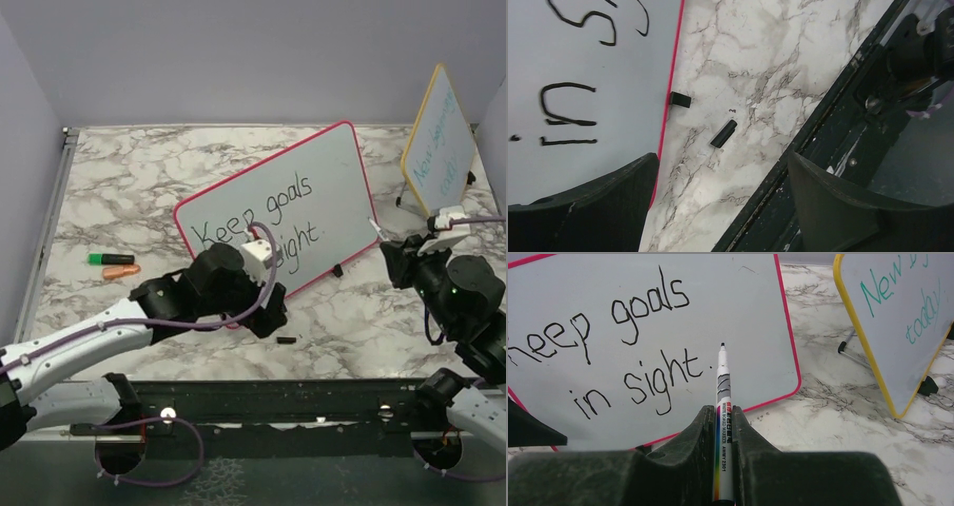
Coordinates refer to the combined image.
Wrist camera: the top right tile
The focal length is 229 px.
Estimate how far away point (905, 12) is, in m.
0.395
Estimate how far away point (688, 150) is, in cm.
27.9
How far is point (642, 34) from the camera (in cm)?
20.6
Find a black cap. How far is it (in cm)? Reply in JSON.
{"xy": [723, 133], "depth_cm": 28.4}
